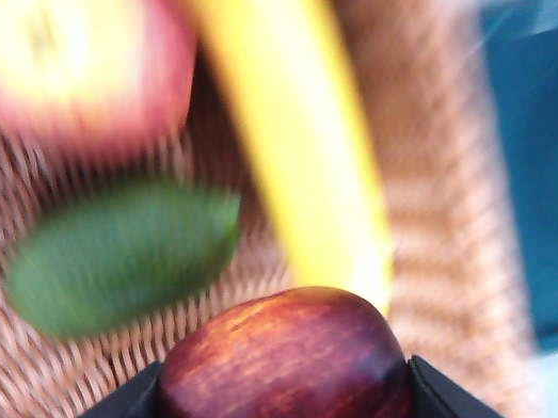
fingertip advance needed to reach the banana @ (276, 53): 6.5 centimeters
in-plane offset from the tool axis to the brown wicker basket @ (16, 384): Left 10.9 centimeters, down 4.4 centimeters
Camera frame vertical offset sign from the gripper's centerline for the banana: Up
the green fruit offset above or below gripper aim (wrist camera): Up 1.5 centimeters
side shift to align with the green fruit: Left 5.5 centimeters
